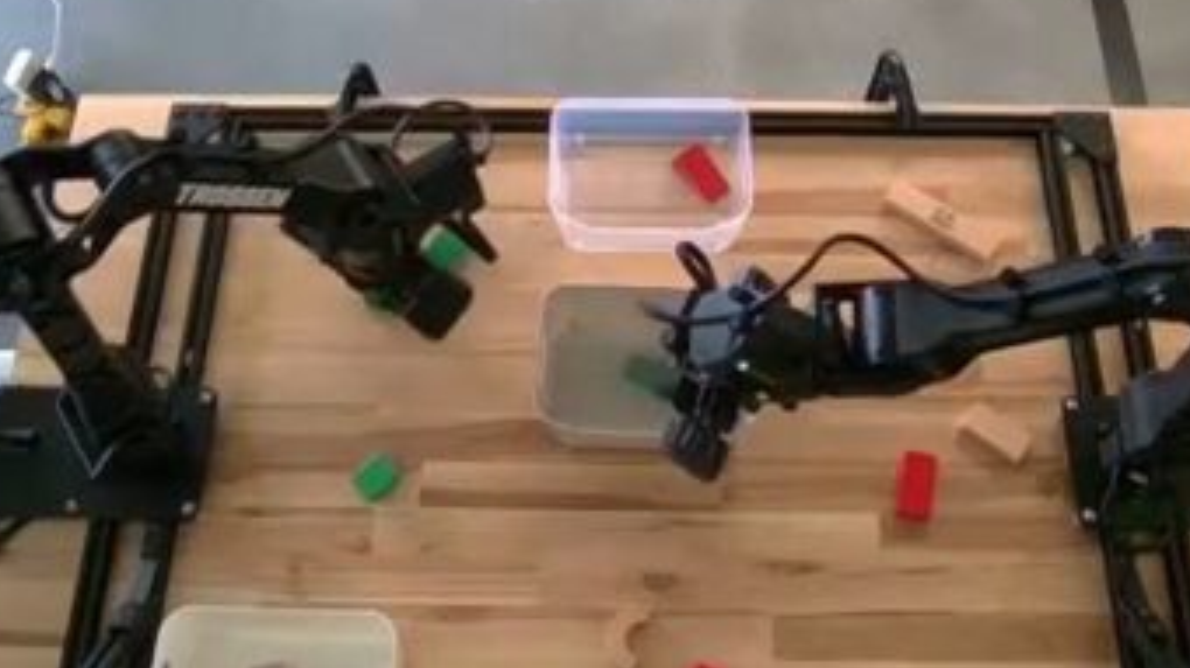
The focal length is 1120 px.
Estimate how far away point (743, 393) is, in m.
0.880
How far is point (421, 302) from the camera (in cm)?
102.1
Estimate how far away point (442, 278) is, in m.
1.029
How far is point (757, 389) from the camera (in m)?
0.866
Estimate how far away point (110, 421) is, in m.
0.898
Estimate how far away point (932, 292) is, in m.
0.762
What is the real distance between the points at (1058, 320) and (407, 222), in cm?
49.7
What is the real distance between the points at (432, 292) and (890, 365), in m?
0.445
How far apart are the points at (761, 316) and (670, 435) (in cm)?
15.2
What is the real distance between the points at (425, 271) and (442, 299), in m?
0.037
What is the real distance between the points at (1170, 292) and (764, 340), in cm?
25.3
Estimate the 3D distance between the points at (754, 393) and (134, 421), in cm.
50.7
